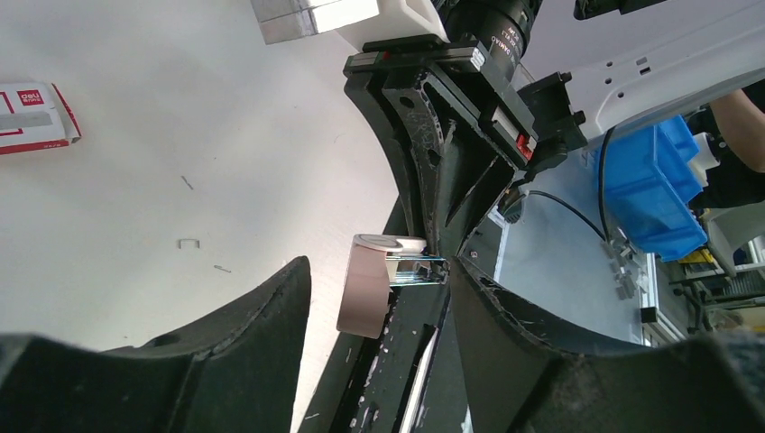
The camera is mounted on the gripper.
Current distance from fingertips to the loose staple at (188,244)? 18.9 centimeters
